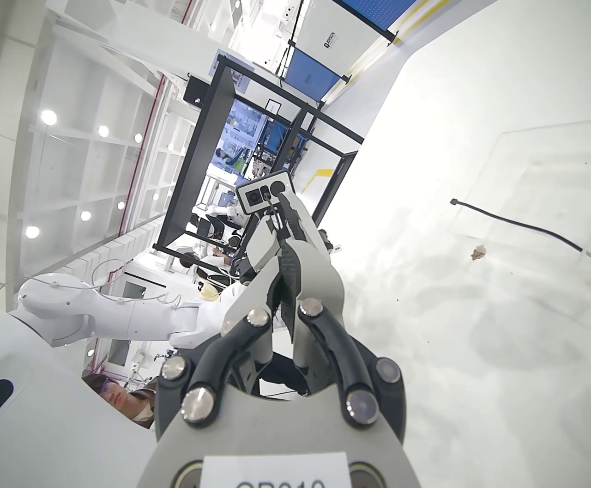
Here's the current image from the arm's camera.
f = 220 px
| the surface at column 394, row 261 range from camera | 1.0 feet. |
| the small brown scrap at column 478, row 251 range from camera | 0.6 feet. |
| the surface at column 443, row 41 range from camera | 1.2 feet. |
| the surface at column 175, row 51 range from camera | 8.7 feet. |
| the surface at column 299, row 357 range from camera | 0.3 feet. |
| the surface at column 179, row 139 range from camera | 14.5 feet. |
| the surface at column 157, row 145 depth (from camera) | 12.9 feet. |
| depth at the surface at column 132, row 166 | 13.4 feet. |
